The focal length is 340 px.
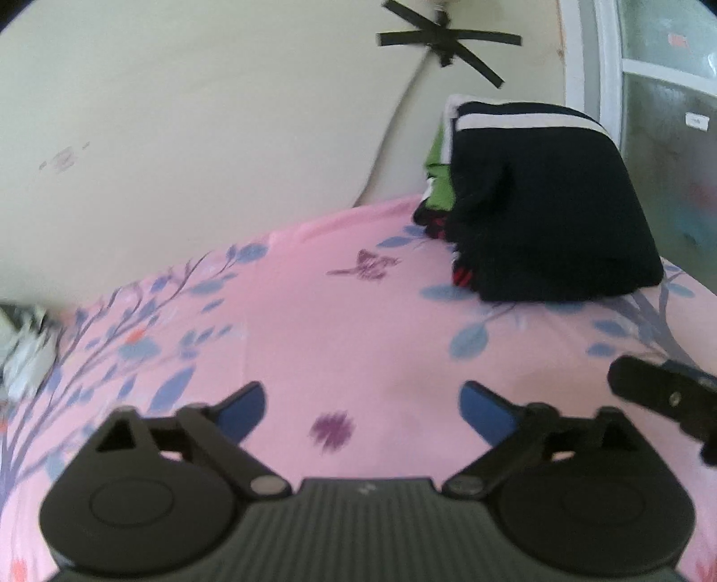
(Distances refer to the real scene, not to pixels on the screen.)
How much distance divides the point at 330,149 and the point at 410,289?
0.214m

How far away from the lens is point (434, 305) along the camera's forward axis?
0.914ft

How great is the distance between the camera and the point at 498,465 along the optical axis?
6.5cm

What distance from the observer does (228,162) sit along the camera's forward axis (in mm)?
349

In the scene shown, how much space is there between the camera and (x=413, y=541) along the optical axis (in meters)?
0.042

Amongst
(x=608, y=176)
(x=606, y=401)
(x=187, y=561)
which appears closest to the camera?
(x=187, y=561)

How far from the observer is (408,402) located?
202 millimetres

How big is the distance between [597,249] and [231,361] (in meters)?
0.314

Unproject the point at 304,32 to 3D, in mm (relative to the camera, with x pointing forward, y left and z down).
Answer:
(284, 73, -319)

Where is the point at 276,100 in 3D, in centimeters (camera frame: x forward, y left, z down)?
(32.6, 10.5, -24.2)

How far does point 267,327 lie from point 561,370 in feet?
0.776

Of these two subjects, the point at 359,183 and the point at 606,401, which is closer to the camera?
the point at 606,401

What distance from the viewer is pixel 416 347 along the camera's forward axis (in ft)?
0.790

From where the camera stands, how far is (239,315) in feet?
1.004

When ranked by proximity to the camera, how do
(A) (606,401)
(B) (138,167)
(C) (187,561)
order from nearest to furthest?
(C) (187,561)
(A) (606,401)
(B) (138,167)

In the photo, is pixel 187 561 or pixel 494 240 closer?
pixel 187 561

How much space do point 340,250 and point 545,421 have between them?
32.8 centimetres

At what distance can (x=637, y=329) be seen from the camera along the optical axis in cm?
21.4

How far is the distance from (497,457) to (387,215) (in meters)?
0.391

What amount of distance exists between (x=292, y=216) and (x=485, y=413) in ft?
1.190

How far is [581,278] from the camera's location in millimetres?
237

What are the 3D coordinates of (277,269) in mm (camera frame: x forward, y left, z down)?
(373, 103, -45)

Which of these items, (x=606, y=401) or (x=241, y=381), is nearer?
(x=606, y=401)
